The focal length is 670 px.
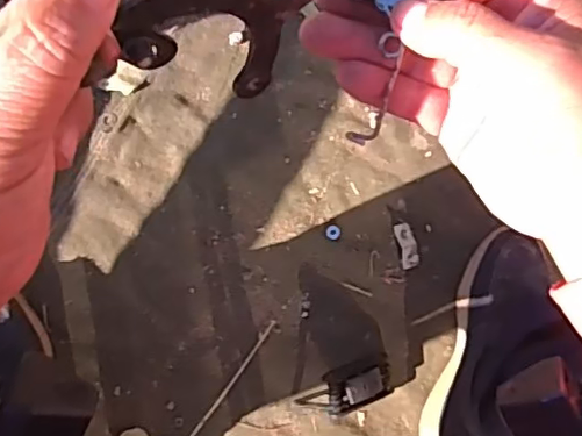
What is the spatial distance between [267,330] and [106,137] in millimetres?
280

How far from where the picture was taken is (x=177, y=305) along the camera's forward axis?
74.1 centimetres

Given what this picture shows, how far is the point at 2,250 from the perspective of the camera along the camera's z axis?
0.197 metres

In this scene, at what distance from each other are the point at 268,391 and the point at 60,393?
53.6 cm

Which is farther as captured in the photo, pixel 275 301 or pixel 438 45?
pixel 275 301

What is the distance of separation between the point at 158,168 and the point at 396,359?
344 mm

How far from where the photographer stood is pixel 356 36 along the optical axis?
268 millimetres

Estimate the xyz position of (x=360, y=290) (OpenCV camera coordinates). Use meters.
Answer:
(0.080, 0.081, 0.768)

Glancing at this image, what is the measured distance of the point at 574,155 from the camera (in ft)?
0.785

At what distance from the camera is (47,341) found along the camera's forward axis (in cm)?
71.8

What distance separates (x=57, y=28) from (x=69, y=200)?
592mm

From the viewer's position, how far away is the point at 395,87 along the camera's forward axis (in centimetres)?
28.1

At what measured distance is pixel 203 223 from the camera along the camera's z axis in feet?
2.480

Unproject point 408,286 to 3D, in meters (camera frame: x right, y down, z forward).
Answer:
(0.136, 0.078, 0.778)

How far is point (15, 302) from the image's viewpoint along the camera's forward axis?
2.306 feet

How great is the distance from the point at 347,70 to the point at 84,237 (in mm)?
537

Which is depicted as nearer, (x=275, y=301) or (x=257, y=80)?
(x=257, y=80)

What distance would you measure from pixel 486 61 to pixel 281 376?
1.868 ft

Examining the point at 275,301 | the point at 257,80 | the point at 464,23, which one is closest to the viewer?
the point at 464,23

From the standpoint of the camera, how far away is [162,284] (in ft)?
2.434

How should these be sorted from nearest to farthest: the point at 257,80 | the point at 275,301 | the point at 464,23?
1. the point at 464,23
2. the point at 257,80
3. the point at 275,301

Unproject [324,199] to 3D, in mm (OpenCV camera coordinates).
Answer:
(39, -23, 776)
